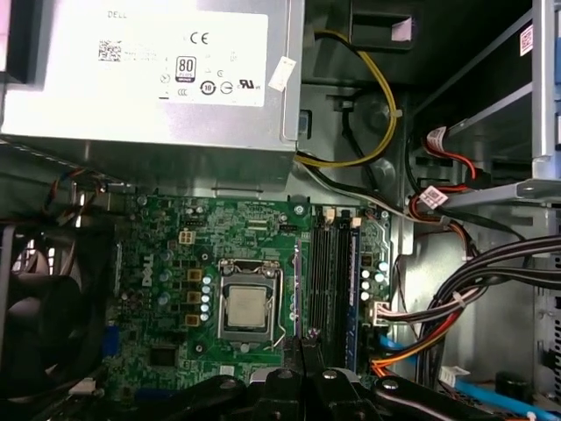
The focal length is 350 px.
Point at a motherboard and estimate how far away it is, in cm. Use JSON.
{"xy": [224, 276], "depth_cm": 28.5}
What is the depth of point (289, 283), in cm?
29.1
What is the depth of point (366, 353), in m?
0.272
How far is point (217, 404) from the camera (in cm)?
9.7
